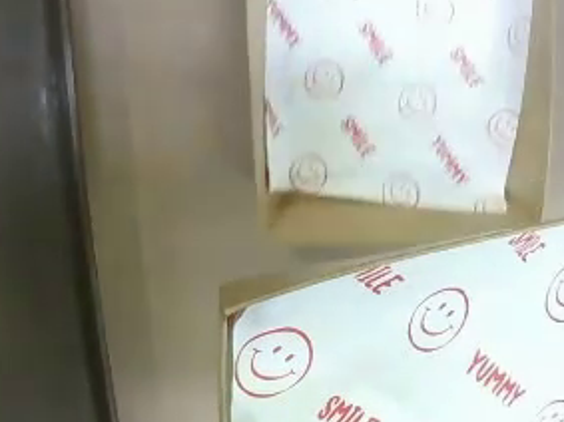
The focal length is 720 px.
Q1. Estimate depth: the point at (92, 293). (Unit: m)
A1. It's 0.343 metres away.

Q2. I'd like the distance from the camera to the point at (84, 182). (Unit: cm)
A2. Its depth is about 33.0 centimetres.

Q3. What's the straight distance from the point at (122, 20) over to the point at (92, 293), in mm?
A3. I'd say 132 millimetres.

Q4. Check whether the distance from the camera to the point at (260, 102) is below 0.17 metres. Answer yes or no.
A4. No.

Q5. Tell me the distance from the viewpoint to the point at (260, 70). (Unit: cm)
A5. Depth: 32.2 centimetres.

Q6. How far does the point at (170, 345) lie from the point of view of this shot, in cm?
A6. I'd estimate 35.8 centimetres.

